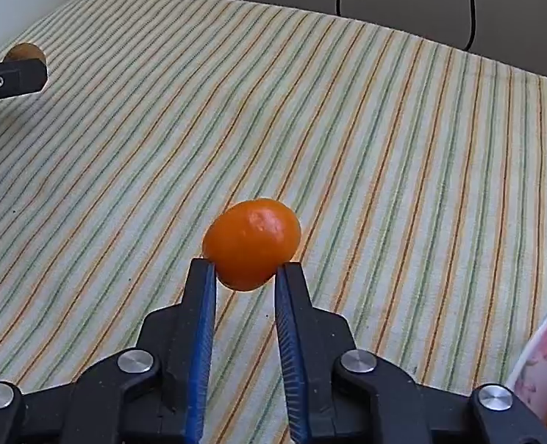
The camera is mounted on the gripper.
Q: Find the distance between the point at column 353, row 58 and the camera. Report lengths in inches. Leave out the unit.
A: 9.3
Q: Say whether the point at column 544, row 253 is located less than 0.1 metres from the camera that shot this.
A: no
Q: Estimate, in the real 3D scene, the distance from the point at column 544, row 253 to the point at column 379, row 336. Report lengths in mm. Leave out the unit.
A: 80
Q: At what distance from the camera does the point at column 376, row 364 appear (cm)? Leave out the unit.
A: 8.0
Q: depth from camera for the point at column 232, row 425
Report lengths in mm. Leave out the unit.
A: 137
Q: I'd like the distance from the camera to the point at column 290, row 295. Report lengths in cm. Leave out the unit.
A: 10.2
